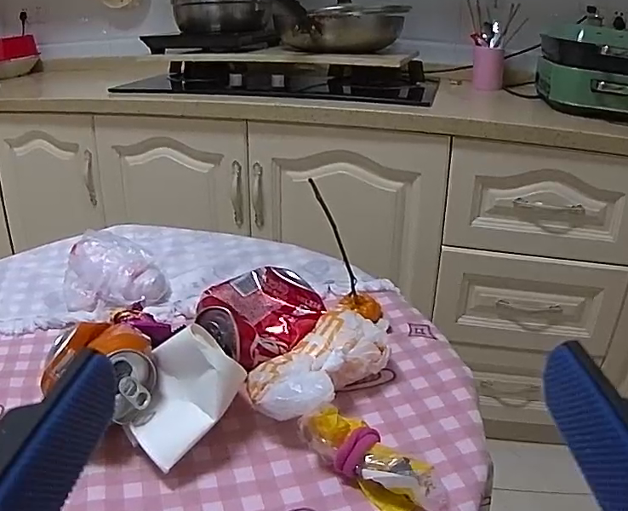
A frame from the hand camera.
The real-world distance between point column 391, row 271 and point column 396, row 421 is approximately 28.8 inches.
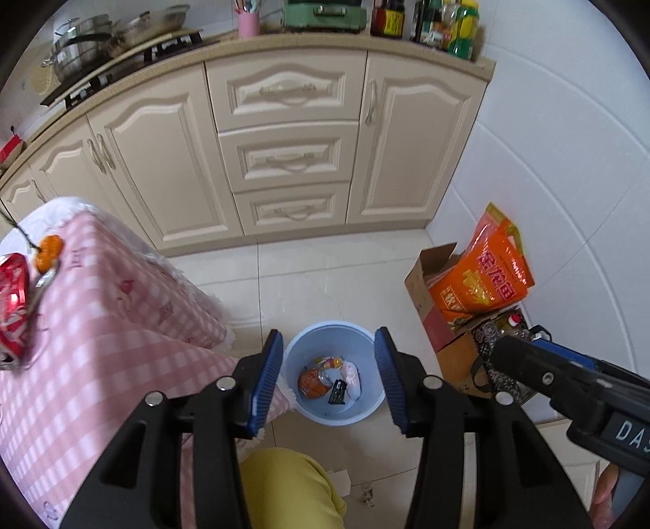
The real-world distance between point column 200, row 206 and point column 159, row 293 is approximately 26.0 inches.
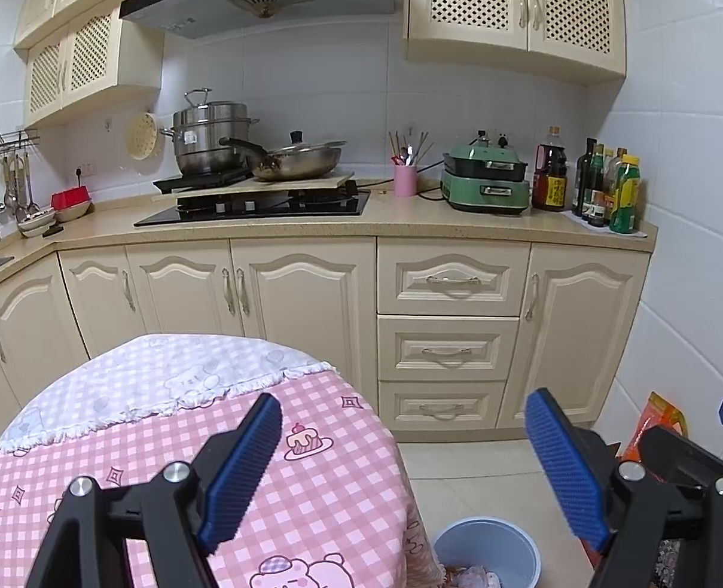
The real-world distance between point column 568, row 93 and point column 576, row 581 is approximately 68.1 inches.
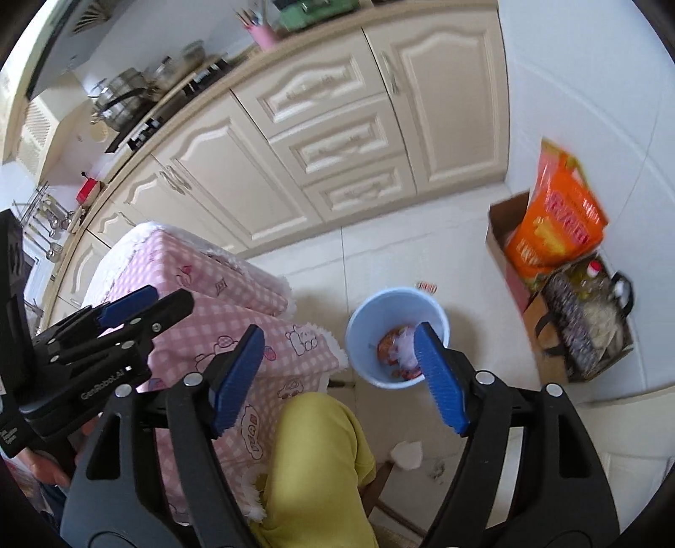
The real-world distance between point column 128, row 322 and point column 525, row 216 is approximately 32.4 inches.
